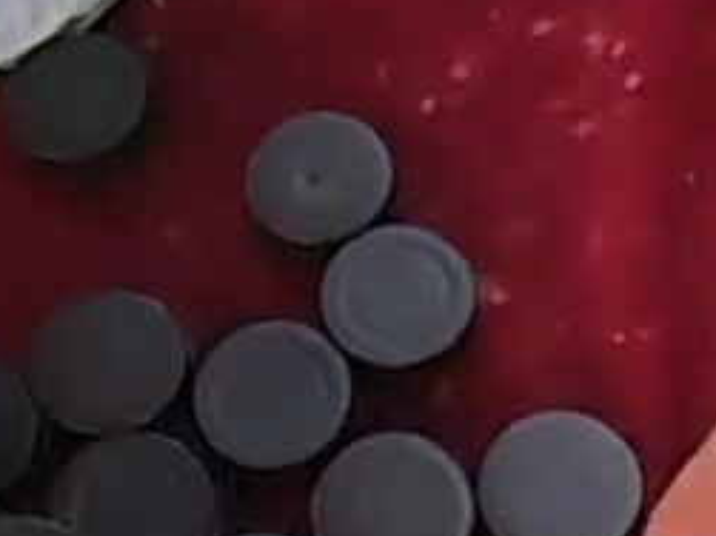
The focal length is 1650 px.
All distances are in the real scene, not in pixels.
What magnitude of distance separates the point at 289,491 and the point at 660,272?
0.310 feet

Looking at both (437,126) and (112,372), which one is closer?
(112,372)

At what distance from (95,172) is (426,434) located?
98 millimetres

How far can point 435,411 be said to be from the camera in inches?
13.56

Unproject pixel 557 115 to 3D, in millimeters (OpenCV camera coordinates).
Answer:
(46, -35, 384)

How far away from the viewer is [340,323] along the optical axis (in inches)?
13.78

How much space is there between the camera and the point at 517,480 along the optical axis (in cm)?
33.5

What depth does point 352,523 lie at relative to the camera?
331mm

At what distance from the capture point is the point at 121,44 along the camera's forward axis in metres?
0.39

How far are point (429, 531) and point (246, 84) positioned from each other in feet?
0.40

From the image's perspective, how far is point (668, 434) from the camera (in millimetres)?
335

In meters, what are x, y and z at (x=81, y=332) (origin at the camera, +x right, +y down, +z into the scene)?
(-0.059, 0.014, 0.355)

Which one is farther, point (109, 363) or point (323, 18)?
point (323, 18)

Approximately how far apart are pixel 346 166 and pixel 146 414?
72 millimetres

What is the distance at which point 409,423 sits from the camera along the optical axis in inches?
13.47

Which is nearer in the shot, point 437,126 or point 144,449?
point 144,449

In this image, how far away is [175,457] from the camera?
339 mm

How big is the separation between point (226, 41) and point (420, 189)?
0.206ft

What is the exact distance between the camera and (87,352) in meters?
0.35

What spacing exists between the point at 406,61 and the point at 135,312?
0.09 meters

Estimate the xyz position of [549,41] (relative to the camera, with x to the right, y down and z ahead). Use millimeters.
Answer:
(45, -54, 392)
